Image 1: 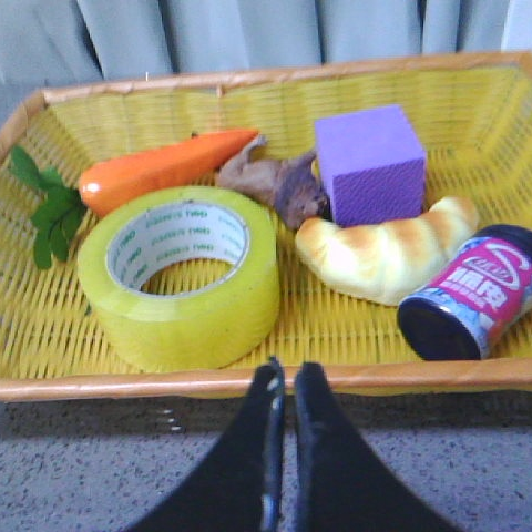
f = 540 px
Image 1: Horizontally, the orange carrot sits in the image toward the left.
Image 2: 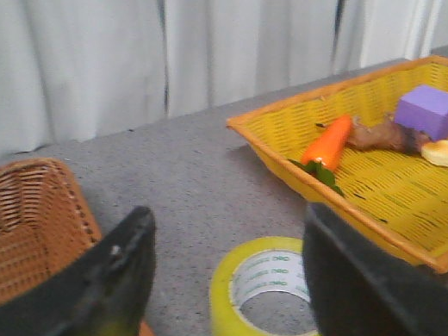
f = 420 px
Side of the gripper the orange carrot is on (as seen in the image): right
